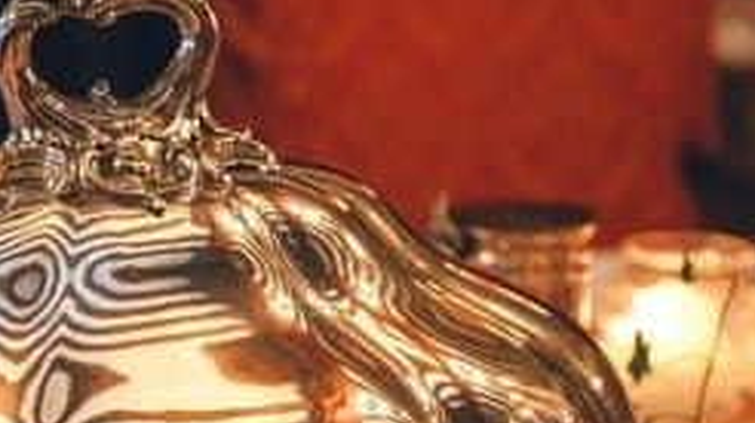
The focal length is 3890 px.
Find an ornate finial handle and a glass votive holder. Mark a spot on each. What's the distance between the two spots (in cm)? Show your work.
Ornate finial handle: at (105, 121), depth: about 132.6 cm
Glass votive holder: at (682, 317), depth: about 158.7 cm
Difference in the image plane: about 24.1 cm
Depth difference = 158.7 - 132.6 = 26.1 cm
Distance = sqrt(difference in the image plane^2 + depth difference^2) = sqrt(24.1^2 + 26.1^2) = 35.5 cm
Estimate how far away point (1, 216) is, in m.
1.308
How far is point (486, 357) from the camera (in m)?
1.299
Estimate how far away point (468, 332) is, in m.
1.311
